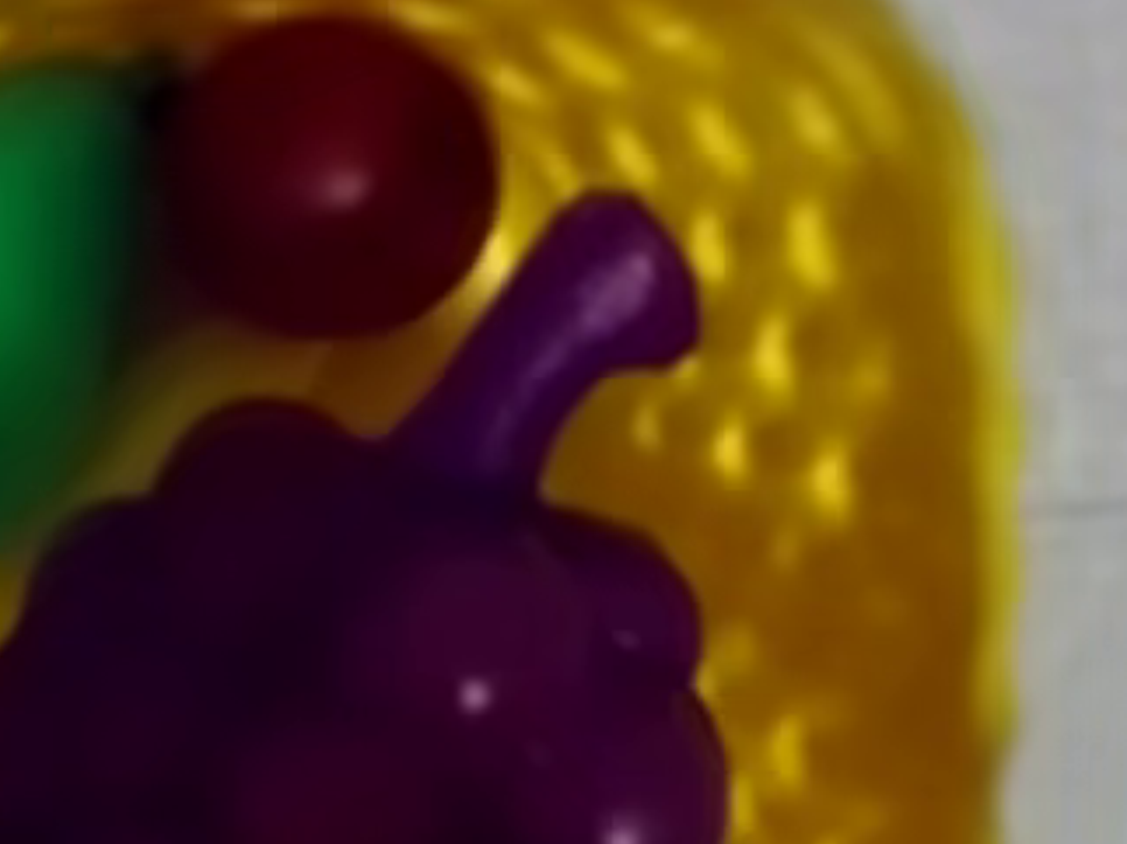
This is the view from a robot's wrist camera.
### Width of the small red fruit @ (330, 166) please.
1.8 inches.

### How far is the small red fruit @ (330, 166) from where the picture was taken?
6.8 inches.

